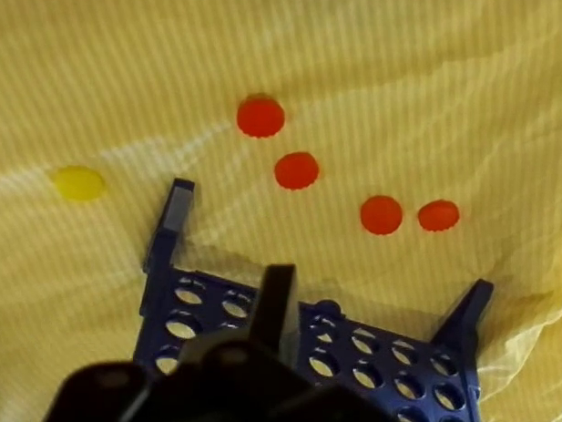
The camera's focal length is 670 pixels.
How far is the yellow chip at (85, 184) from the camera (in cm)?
45.5
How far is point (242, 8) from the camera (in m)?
0.415
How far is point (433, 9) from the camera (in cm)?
42.1
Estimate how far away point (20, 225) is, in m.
0.497
